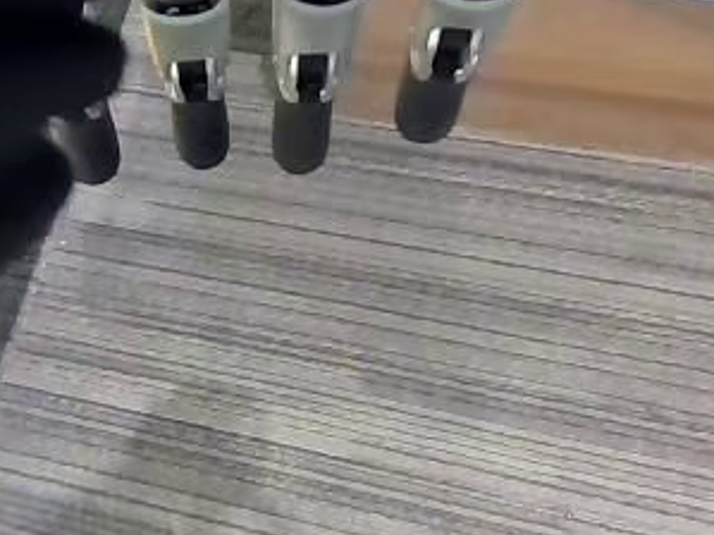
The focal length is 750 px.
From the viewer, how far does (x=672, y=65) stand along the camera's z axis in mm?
609

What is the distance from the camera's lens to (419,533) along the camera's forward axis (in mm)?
580

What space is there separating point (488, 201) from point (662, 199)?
0.141m

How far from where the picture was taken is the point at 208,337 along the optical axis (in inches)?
23.77

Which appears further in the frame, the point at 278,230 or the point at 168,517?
the point at 278,230

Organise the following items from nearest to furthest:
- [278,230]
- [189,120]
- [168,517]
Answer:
[189,120], [168,517], [278,230]

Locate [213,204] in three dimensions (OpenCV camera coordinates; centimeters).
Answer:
(-12.3, -5.5, 64.6)

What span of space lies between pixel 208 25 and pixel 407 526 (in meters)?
0.471

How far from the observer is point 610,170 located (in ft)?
2.335

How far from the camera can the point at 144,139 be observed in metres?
0.664

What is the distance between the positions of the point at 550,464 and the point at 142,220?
373 mm

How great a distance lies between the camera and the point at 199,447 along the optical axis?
0.573m

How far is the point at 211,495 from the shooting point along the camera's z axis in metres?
0.563

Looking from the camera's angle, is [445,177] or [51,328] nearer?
[51,328]

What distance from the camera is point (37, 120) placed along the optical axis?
0.083 m

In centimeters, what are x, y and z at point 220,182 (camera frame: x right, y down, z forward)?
(-11.9, -7.6, 66.1)

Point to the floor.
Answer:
(528, 361)

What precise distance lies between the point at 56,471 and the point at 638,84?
53.5 cm
